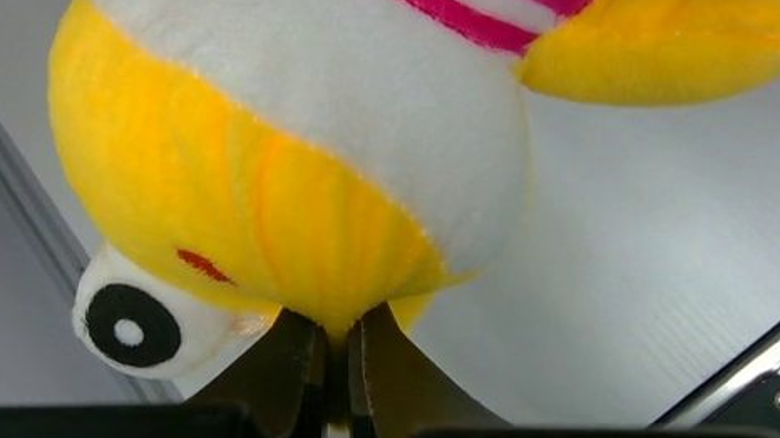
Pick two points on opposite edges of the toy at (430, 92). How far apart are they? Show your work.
Actual span ≈ 12.8 cm
Edge pixels: (51, 92), (737, 92)
Span in pixels = 737 − 51 = 686 px
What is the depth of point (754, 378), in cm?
36.6
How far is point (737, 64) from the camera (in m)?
0.113
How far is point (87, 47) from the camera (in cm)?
11.6
